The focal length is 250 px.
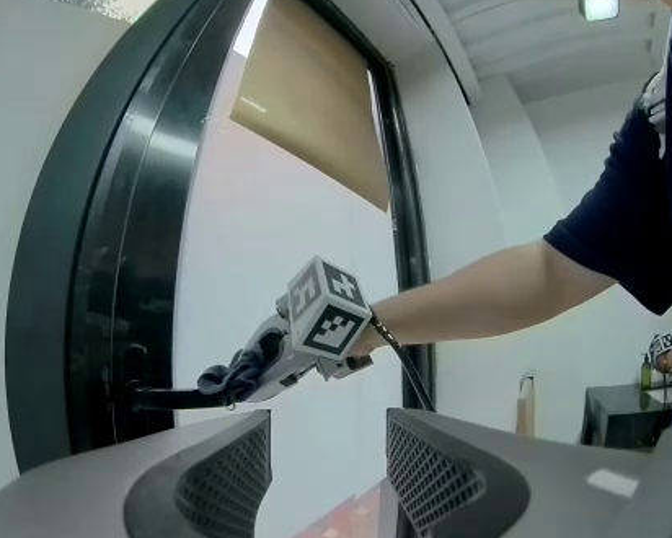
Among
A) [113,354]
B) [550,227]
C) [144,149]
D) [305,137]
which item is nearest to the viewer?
[113,354]

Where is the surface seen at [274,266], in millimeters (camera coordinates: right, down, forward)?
(-114, -6, 451)

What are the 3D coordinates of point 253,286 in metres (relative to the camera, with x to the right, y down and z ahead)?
(-0.141, 0.028, 0.407)

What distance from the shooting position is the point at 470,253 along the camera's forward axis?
32.64 inches

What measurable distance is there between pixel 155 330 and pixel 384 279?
2.059ft

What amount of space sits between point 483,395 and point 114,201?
3.366ft

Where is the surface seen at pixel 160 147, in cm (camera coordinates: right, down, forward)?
(-25.1, -18.4, 29.8)

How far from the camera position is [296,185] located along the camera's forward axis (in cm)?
53.7

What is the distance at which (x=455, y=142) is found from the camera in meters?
0.931

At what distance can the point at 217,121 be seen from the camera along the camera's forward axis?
40.6cm

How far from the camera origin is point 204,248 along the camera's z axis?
0.353 m

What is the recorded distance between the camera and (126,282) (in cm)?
23.5

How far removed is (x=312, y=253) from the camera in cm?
53.5

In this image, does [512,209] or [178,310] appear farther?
[512,209]

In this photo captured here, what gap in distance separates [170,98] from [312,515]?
82.8cm

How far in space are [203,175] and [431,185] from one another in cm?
85.7

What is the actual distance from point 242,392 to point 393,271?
658 mm

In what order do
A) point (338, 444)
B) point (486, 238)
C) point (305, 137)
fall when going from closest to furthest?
point (338, 444) → point (305, 137) → point (486, 238)

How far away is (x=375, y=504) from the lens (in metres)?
0.530

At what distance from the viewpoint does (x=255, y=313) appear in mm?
398

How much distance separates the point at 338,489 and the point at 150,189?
0.689 metres

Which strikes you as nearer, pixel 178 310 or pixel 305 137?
pixel 178 310

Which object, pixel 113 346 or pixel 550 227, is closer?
pixel 113 346
